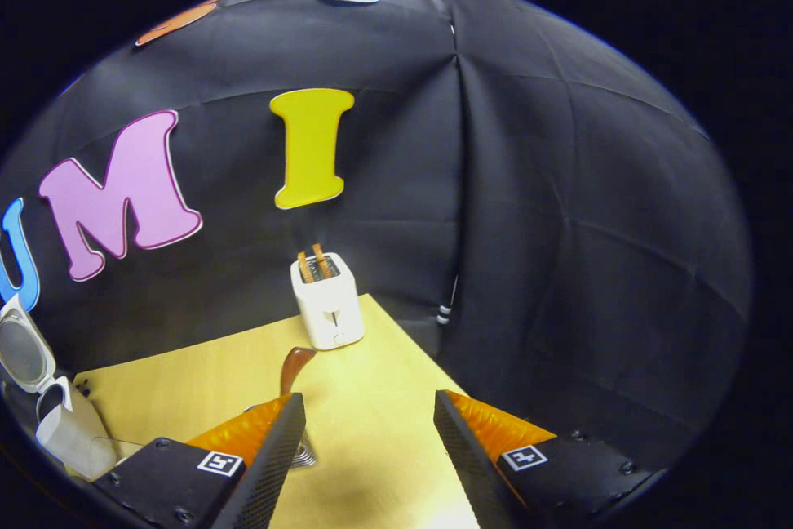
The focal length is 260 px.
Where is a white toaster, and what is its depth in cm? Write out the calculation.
Pixel: (328, 307)
Opposite edges: (298, 305), (356, 287)
Apparent span = √((356 − 298)² + (305 − 287)²) = 61 px
Actual span ≈ 12.6 cm
Distance = focal length × actual span / apparent span = 260 × 12.6 / 61 = 53.7 cm
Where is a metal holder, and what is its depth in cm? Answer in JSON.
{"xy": [303, 455], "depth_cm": 28.9}
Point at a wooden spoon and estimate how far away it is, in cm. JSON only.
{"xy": [294, 366], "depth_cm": 30.7}
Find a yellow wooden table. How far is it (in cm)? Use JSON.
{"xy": [373, 477], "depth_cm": 29.1}
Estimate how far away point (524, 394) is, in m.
0.584
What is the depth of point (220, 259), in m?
0.525
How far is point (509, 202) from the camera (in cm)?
50.4
